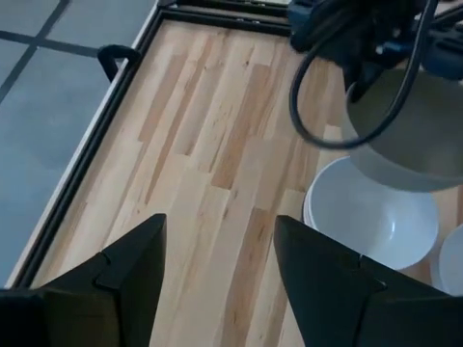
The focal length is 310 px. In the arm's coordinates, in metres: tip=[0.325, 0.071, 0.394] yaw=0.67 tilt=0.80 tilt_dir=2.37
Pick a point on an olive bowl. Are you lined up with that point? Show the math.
Olive bowl: pixel (427, 130)
Spot straight below the gripper: (241, 303)
Offset right in the picture ≈ 0.216 m
Offset up in the picture ≈ 0.162 m
Picture right, in the arm's axes = (cos(yaw), sin(yaw)) = (cos(0.67), sin(0.67)) = (0.784, 0.621)
Picture up, in the arm's axes = (-sin(yaw), cos(yaw)) = (-0.621, 0.784)
Move = offset right × picture right + offset up × picture up = 0.216 × (0.784, 0.621) + 0.162 × (-0.621, 0.784) = (0.069, 0.261) m
New position = tip + move = (0.325, 0.071) + (0.069, 0.261) = (0.394, 0.332) m
Distance to move = √(0.069² + 0.261²) = 0.270 m
Lined up (within 0.02 m)? 0.270 ≥ 0.02, so no
